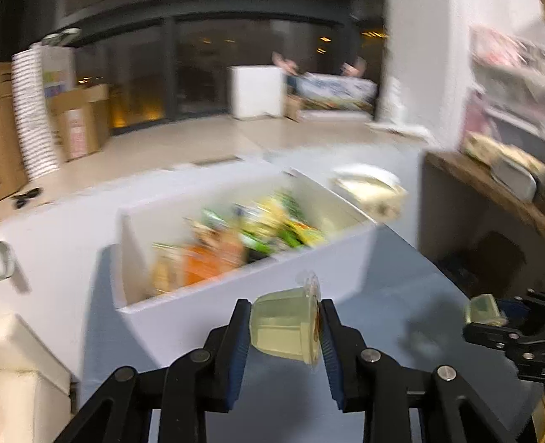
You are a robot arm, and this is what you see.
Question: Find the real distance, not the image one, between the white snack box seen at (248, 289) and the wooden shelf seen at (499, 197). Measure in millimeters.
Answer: About 572 millimeters, straight-line.

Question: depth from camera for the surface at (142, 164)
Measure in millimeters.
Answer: Somewhere near 459 millimeters.

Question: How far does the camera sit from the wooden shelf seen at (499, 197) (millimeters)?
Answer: That's 408 millimeters.

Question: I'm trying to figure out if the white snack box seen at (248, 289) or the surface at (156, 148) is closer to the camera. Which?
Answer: The white snack box seen at (248, 289) is nearer.

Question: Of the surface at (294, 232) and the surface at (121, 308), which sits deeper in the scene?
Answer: The surface at (294, 232) is more distant.

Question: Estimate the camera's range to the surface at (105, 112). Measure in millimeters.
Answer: Its depth is about 676 millimeters.

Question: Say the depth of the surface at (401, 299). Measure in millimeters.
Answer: Depth: 325 millimeters.

